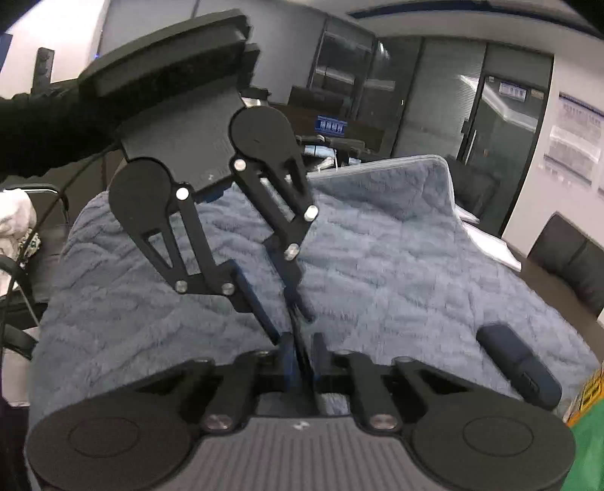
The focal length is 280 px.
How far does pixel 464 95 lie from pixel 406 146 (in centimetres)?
114.9

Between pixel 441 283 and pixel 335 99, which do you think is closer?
pixel 441 283

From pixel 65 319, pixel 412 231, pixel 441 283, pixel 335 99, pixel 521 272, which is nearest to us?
pixel 65 319

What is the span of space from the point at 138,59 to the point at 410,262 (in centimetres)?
38.2

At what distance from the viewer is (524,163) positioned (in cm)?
203.2

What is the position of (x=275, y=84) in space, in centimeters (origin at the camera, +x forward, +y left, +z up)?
(319.6, 36.2, 256.8)

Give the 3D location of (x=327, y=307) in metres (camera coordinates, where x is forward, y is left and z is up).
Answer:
(0.262, -0.024, -0.033)

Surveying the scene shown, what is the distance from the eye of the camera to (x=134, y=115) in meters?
0.11

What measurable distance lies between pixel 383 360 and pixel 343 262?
144mm

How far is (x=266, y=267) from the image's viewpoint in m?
0.30

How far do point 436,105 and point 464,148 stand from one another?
29.61 inches

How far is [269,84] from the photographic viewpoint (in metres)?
3.16

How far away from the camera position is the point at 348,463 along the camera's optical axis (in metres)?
0.04

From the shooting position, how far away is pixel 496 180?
4.422ft

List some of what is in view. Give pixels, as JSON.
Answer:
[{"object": "dark sleeve", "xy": [45, 125]}]

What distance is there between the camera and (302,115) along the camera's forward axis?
1977 millimetres

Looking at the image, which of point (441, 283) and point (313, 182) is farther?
point (313, 182)

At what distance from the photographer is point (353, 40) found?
317.0 cm
